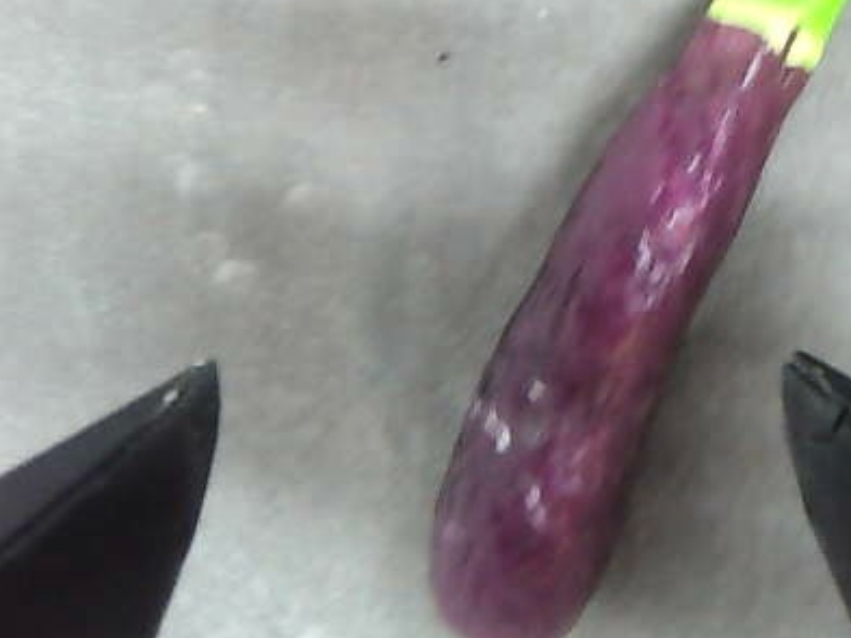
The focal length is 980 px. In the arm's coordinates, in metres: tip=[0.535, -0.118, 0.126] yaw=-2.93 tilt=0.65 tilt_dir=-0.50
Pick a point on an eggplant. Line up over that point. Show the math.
Eggplant: pixel (525, 526)
Going straight down, the gripper lands at: (733, 327)
Error right in the image: about -0.033 m
Error up in the image: about -0.040 m
Image right, in the arm's axes = (cos(yaw), sin(yaw)) = (cos(-2.93), sin(-2.93)) = (-0.978, -0.210)
Image up, in the arm's axes = (-sin(yaw), cos(yaw)) = (0.210, -0.978)
Move = error right * image right + error up * image up = -0.033 * (-0.978, -0.210) + (-0.040) * (0.210, -0.978) = (0.024, 0.046) m
Target = tip + move = (0.535, -0.118) + (0.024, 0.046) = (0.559, -0.072) m
Length of the move = sqrt(0.024^2 + 0.046^2) = 0.052 m
Lined up already (within 0.02 m)? 0.052 >= 0.02, so no
